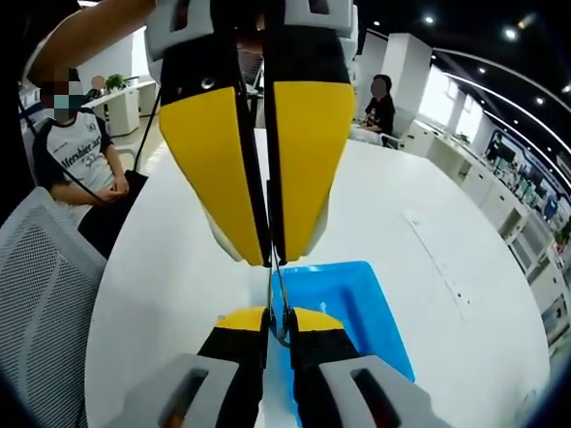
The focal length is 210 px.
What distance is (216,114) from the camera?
1.72 inches

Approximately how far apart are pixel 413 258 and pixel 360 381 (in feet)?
1.154

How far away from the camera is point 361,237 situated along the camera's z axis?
345 millimetres

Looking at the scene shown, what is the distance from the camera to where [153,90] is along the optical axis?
272.8cm

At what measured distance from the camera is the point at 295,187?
0.163ft

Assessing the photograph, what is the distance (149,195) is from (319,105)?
1.316ft

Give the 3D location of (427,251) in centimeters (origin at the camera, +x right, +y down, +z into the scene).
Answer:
(29.4, 7.6, 34.5)

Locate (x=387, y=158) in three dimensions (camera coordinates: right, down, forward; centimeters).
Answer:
(39.8, -21.7, 70.7)

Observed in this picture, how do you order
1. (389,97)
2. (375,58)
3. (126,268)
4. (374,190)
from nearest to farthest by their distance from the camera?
(126,268), (374,190), (389,97), (375,58)

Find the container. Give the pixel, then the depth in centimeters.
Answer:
[357, 300], 23.7 centimeters

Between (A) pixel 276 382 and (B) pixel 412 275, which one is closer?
(A) pixel 276 382

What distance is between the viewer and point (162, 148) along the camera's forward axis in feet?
6.675

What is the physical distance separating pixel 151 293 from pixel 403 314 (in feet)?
1.127

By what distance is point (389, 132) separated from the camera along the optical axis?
6.228 feet

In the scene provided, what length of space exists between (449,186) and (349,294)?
31.11 inches

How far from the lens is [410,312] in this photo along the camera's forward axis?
0.782 ft

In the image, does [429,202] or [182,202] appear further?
[429,202]

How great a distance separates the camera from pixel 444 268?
31.1 cm
